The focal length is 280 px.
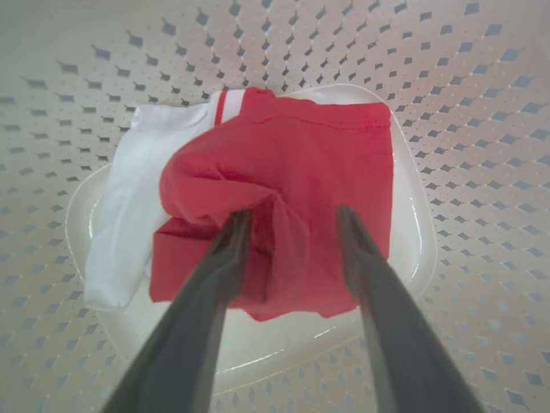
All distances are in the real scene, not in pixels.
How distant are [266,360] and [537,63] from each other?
26.3cm

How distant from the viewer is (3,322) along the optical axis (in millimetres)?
144

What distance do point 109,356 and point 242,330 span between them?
0.096 meters

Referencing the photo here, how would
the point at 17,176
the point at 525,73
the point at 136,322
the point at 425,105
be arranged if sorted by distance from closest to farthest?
the point at 525,73
the point at 17,176
the point at 425,105
the point at 136,322

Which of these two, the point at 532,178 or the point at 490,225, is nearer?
the point at 532,178

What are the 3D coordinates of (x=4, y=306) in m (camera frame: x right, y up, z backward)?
(-0.133, -0.049, -0.146)

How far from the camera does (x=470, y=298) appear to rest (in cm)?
19.4

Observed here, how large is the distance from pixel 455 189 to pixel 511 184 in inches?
1.74

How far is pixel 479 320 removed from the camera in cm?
18.1

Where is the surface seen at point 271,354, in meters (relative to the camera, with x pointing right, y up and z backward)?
(-0.003, -0.125, -0.242)

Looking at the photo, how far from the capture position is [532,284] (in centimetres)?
15.1

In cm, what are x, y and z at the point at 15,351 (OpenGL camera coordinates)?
(-12.8, -7.1, -14.5)

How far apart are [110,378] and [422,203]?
260 millimetres

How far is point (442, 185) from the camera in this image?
0.205 metres

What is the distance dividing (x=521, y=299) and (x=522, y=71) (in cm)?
13.1

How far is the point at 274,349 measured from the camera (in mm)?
243

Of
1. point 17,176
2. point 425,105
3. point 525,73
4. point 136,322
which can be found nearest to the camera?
point 525,73

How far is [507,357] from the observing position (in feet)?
0.506

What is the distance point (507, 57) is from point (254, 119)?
0.414 ft

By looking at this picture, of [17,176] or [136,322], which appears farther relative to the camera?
[136,322]

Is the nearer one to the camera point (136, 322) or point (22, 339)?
point (22, 339)

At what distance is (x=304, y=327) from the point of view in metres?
0.243

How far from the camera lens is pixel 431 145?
0.650ft
